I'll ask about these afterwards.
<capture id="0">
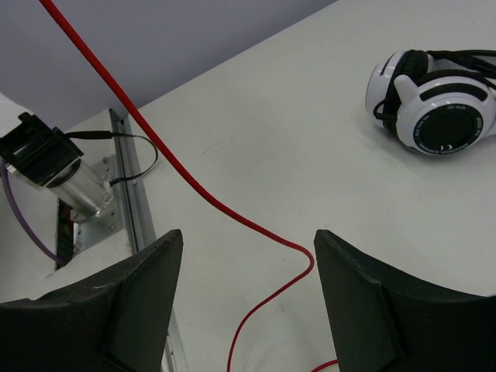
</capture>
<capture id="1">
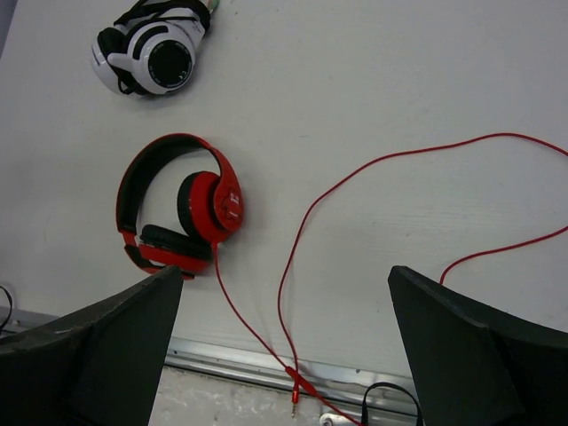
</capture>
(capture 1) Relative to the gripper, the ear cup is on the left.
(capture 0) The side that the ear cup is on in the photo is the right.
